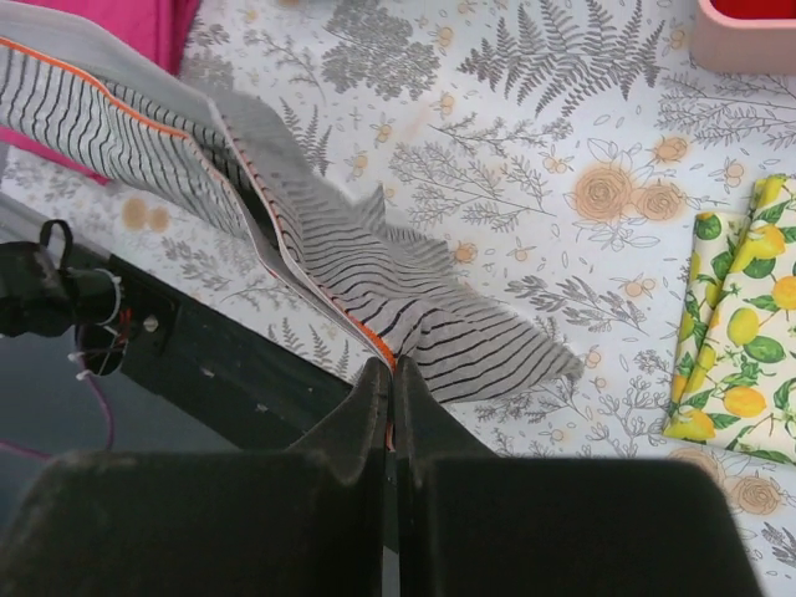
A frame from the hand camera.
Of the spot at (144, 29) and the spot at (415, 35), the spot at (144, 29) is higher.
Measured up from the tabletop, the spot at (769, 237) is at 2.8 cm.
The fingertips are 27.3 cm off the tabletop.
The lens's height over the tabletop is 41.0 cm.
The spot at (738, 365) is 1.7 cm above the tabletop.
